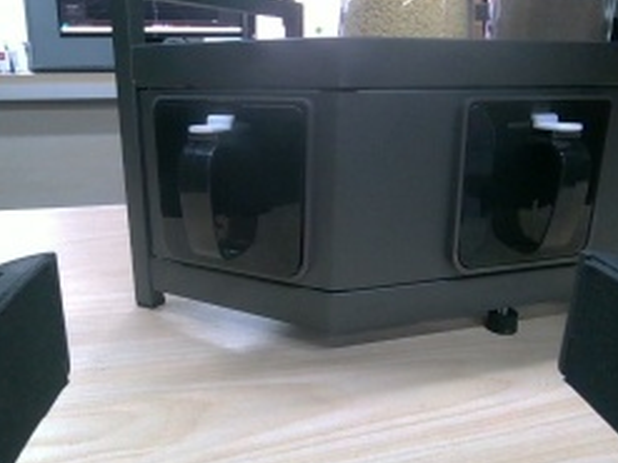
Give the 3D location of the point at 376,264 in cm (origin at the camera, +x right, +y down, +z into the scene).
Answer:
(2.5, 1.2, 20.8)

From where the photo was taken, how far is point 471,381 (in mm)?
196

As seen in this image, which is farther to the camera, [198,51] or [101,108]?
[101,108]

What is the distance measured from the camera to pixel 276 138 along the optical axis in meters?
0.20

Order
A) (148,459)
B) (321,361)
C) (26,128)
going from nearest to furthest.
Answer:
(148,459)
(321,361)
(26,128)

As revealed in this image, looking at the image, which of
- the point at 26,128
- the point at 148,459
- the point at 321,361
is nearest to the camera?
the point at 148,459

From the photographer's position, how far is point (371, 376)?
7.74 inches

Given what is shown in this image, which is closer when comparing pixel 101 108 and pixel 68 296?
pixel 68 296

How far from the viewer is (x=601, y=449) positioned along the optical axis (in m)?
0.16

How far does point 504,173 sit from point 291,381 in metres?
0.11

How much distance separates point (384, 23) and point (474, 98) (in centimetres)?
5.5

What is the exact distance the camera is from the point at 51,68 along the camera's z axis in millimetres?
1718

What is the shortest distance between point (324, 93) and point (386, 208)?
0.05 m

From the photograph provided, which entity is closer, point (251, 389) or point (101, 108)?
point (251, 389)

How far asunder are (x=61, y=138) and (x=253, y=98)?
1.46 meters

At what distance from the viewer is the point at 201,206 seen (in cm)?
18.5

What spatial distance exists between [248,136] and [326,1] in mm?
1858

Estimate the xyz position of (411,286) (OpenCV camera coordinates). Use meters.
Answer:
(0.039, 0.022, 0.217)

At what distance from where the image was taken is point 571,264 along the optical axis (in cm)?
25.0

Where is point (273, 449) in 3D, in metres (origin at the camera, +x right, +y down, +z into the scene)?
(-0.010, 0.062, 0.153)

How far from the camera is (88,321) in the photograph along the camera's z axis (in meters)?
0.23

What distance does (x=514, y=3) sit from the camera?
241 millimetres

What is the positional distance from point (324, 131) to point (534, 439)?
11.5cm
